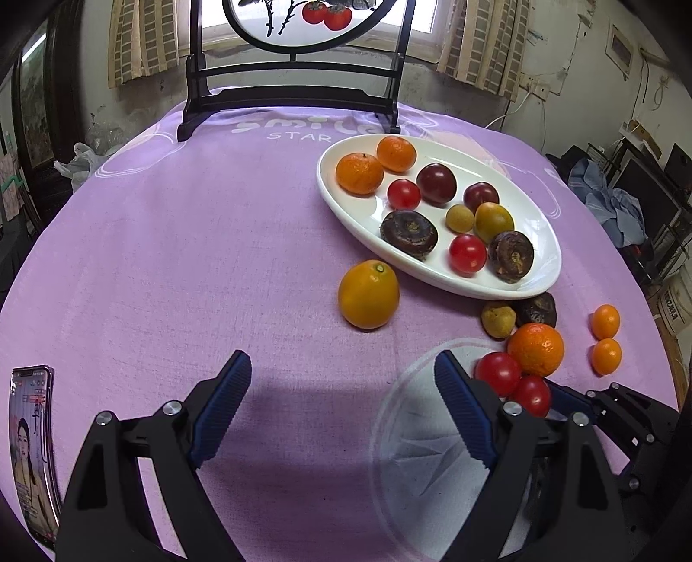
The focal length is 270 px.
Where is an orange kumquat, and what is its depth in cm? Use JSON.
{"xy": [369, 294], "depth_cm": 14.2}
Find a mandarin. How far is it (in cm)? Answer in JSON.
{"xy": [535, 349], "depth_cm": 13.3}
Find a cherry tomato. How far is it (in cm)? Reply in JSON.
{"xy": [531, 396], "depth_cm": 12.1}
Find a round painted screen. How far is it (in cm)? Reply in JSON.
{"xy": [294, 65], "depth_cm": 31.3}
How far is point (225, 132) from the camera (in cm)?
32.6
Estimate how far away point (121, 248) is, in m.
0.18
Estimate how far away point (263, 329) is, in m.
0.16
